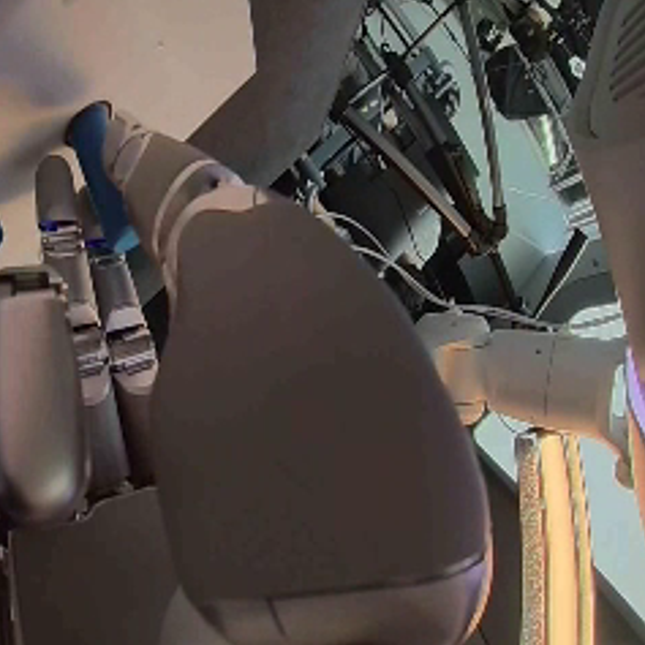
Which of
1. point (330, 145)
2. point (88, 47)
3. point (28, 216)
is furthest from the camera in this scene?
point (330, 145)

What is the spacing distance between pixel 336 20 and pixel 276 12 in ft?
0.325

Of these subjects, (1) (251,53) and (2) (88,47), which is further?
(1) (251,53)

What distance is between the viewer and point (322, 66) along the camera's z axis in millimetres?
318

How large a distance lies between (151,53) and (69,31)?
0.151 feet

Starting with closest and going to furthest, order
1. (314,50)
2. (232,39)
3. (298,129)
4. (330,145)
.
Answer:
(232,39), (314,50), (298,129), (330,145)

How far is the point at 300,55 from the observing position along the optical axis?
256 mm

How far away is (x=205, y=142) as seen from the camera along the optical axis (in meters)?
0.242

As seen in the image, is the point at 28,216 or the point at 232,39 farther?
the point at 232,39

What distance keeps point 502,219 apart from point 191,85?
26.45 inches

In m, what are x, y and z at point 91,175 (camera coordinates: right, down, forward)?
(-0.076, -0.040, 0.101)

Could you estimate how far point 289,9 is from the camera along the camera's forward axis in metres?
0.185

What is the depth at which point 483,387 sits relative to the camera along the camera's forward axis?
0.482 meters

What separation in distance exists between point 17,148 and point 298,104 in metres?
0.314

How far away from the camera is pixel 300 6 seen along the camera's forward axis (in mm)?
192

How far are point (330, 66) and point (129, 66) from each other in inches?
10.84

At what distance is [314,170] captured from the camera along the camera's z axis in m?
1.267

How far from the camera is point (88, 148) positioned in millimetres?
100

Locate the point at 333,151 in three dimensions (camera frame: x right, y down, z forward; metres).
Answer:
(0.057, -0.498, 1.315)

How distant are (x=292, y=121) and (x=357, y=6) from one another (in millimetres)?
153

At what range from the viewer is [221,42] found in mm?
153

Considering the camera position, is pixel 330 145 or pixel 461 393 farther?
pixel 330 145

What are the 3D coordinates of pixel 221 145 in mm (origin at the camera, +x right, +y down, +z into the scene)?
(-78, -117, 279)
